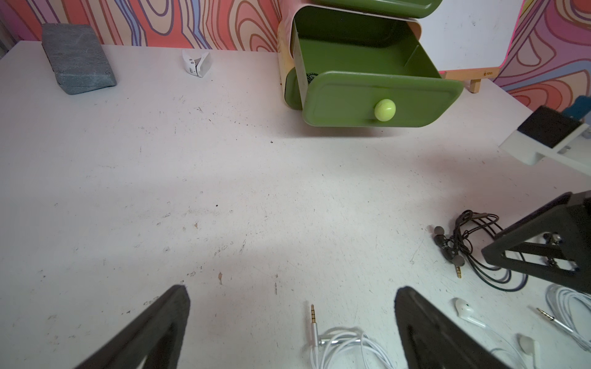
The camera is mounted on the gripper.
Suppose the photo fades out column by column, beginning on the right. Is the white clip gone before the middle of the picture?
No.
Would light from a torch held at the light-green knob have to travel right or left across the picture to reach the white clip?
Left.
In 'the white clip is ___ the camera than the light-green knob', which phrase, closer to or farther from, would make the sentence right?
Farther from.
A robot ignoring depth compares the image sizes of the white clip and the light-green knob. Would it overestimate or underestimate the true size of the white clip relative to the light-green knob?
Underestimate.
